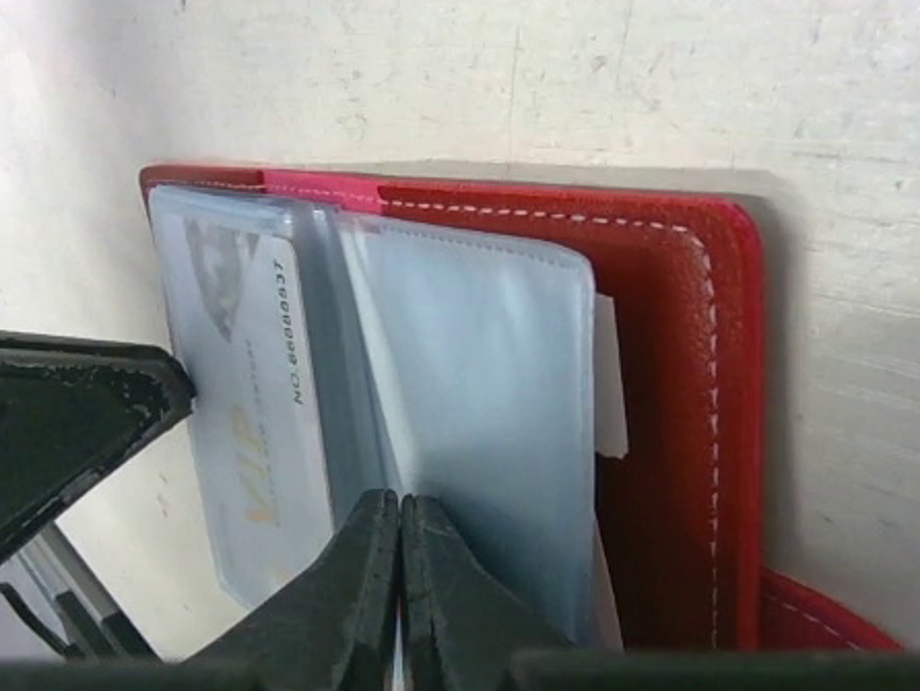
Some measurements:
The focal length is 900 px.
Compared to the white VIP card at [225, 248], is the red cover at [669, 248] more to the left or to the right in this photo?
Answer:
Right.
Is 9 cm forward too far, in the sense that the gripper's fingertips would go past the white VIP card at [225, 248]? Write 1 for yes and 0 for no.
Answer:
1
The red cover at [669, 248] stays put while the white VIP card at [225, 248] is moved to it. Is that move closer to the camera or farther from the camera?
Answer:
Closer.
